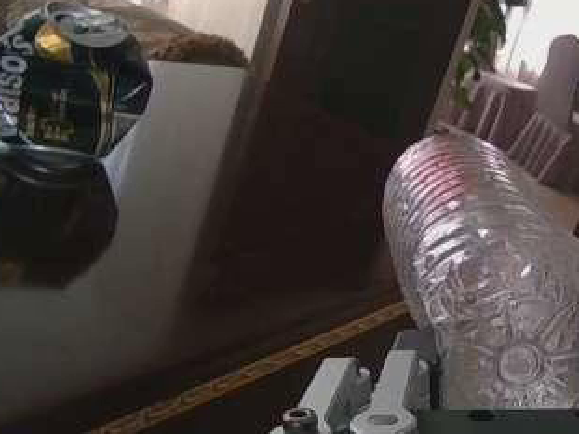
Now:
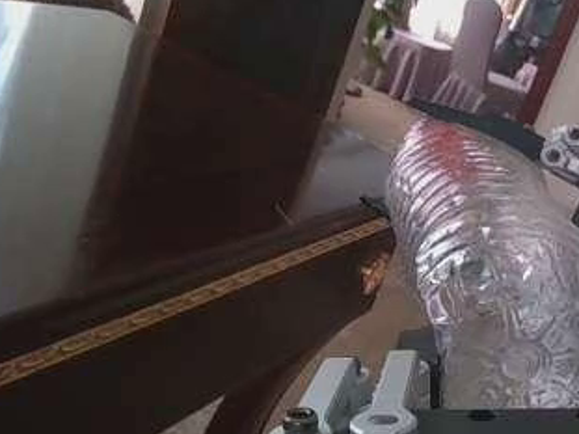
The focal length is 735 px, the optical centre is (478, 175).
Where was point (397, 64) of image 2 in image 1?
[483, 104]
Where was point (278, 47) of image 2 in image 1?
[374, 90]
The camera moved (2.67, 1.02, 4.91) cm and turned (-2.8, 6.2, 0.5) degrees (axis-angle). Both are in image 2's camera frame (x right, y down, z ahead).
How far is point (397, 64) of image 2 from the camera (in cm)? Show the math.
Same point in image 1: (483, 104)
Lens distortion: small
Without the rotation = (483, 104) rotated by (2.8, -6.2, -0.5) degrees = (402, 67)
Shift in x = 402 - 397 = 5 px, too small to triangulate
Depth by eye: about 413.0 cm
